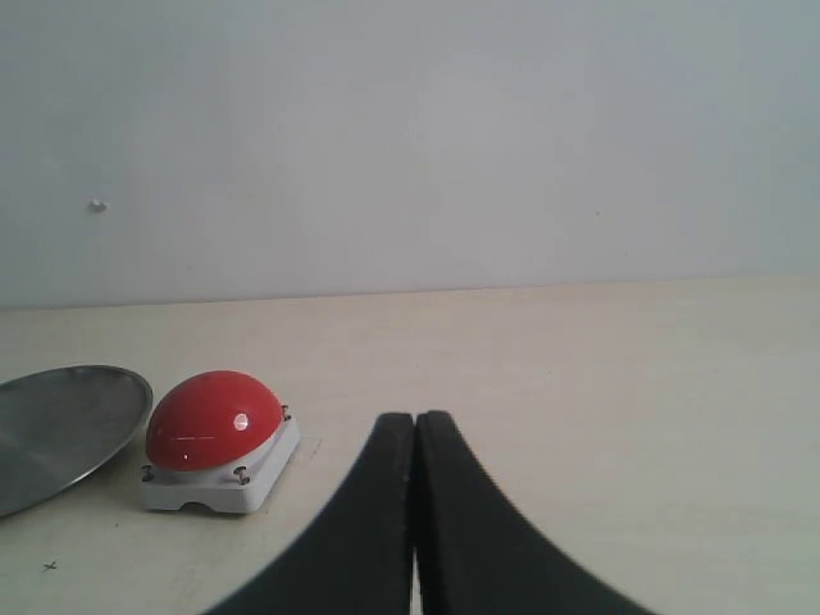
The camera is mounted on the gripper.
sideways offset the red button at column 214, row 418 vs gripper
left by 4.9 in
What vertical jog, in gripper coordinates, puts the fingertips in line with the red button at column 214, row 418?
down by 6.0 in
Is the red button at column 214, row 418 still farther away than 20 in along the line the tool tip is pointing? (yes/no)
no
